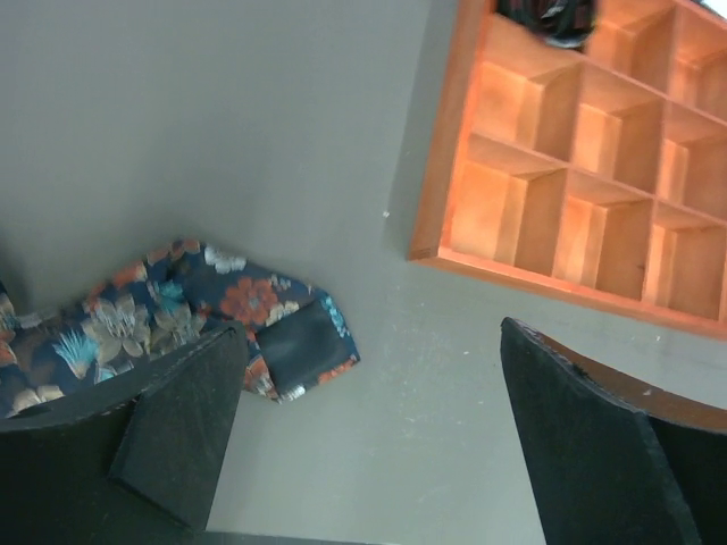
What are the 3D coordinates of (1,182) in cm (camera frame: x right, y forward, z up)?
(-20.9, 24.9, 5.2)

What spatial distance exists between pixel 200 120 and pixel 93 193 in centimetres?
7.8

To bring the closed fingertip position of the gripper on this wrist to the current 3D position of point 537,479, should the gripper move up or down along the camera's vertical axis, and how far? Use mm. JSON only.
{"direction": "down", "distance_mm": 35}

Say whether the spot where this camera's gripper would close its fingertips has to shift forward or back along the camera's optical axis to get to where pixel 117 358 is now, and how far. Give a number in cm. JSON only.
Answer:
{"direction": "forward", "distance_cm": 7.4}

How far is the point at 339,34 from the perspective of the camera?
0.315 m

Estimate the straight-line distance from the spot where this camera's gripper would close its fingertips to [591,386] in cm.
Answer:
7.5

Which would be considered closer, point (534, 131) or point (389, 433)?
point (389, 433)

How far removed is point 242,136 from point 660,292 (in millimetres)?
376

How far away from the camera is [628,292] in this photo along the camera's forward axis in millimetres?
340

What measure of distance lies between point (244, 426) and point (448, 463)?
0.494 feet

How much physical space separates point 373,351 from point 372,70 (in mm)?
203

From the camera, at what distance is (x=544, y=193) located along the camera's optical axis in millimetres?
333

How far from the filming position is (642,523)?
0.234 ft

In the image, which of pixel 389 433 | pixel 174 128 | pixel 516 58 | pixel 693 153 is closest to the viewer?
pixel 174 128

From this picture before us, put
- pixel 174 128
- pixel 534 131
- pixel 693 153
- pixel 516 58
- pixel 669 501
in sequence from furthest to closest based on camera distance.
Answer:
pixel 693 153, pixel 534 131, pixel 516 58, pixel 174 128, pixel 669 501

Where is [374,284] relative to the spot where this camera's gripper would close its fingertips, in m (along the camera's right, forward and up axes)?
(0.003, 0.166, 0.011)

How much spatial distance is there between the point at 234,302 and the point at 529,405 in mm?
203

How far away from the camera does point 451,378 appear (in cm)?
33.0

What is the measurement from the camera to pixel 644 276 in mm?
331

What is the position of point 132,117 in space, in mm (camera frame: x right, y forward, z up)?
(-146, 271, 96)

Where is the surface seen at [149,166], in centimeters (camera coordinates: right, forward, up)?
(-13.6, 27.3, 6.6)

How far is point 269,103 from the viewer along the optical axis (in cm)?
29.8

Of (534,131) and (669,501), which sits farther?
(534,131)

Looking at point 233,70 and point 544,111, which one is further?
point 544,111

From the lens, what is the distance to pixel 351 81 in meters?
0.317

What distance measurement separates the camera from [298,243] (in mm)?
300

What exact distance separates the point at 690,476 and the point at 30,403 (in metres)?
0.249
